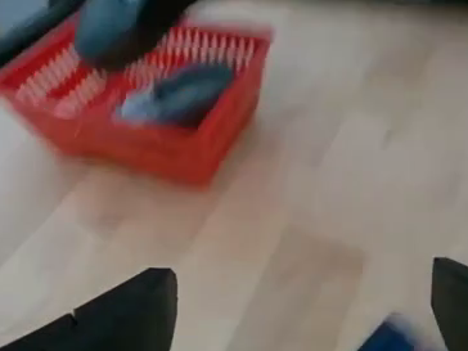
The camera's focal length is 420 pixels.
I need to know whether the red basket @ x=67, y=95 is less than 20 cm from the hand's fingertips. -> no
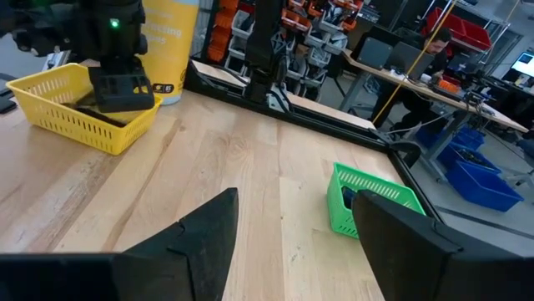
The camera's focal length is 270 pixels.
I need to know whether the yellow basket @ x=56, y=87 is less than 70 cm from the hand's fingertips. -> yes
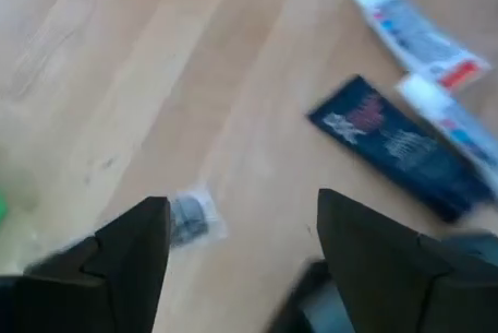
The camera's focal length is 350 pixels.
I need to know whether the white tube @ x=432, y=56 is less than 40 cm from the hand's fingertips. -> yes
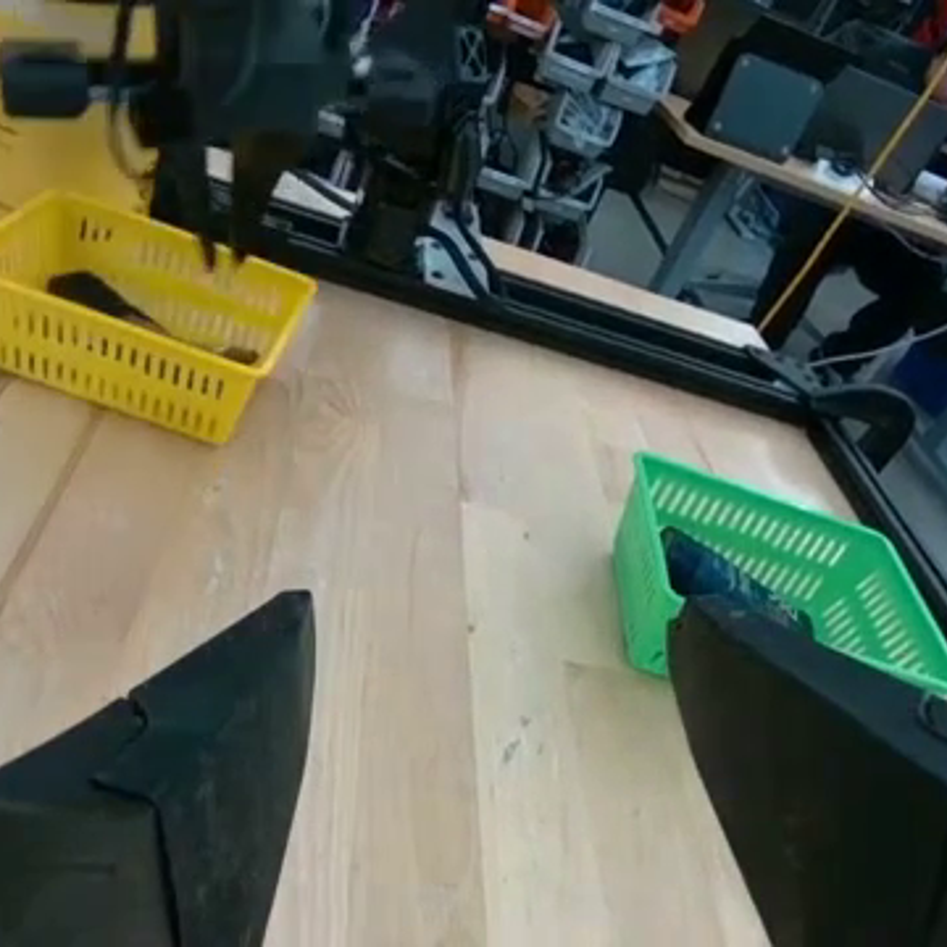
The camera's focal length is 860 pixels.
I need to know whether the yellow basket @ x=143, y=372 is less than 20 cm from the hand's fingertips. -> no
